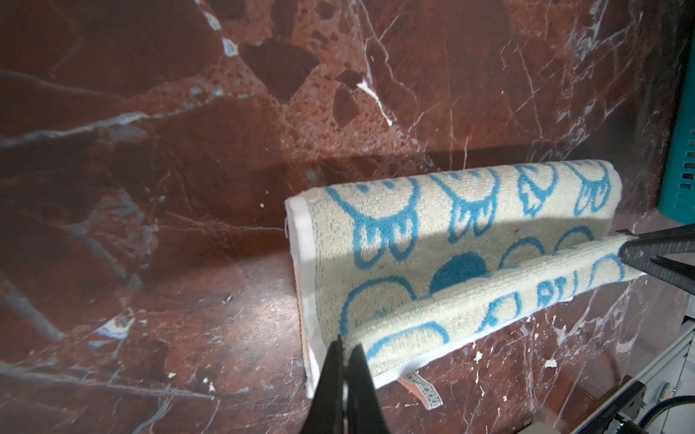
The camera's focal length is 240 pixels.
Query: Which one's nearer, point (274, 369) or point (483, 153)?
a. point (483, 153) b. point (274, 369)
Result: b. point (274, 369)
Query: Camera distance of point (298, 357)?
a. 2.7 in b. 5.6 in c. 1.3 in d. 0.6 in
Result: b. 5.6 in
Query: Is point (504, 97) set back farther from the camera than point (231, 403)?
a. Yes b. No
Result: a. Yes
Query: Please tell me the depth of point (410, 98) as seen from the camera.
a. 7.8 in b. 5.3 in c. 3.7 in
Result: b. 5.3 in
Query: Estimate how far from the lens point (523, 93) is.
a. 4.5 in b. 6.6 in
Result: b. 6.6 in
